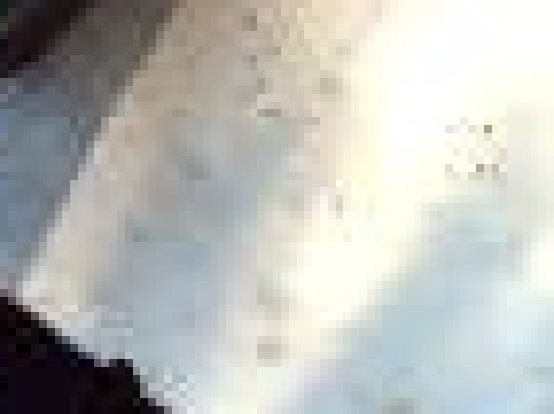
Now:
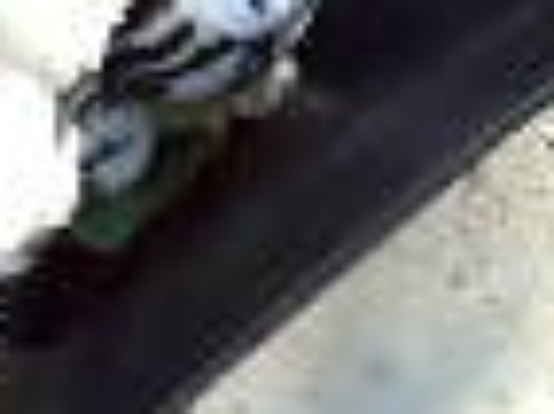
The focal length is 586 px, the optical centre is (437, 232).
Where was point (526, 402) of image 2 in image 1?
[316, 210]
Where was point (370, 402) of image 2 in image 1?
[189, 200]
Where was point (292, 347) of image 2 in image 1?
[126, 144]
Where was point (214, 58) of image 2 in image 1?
out of view
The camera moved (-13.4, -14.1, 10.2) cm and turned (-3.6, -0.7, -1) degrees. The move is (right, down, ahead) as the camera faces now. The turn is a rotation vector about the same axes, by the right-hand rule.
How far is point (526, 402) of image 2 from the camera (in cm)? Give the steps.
Match in image 1: (316, 210)
Lens distortion: small
With the camera's turn undone = (316, 210) rotated by (3.6, 0.7, 1) degrees = (324, 171)
Shift in y = 171 - 402 = -231 px
Pixels from centre = 171 - 232 = -61 px
Depth = (focal length · move down - pixels from centre · move ahead) / shift = (586 · (-14.1) - (-61) · 10.2) / (-231) = (-8262.6 - (-622.2)) / (-231) = -7640.4 / (-231) = 33.1 cm
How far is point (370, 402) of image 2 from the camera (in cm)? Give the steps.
Match in image 1: (189, 200)
Lens distortion: too large to triangulate
Estimated depth ≈ 29.8 cm
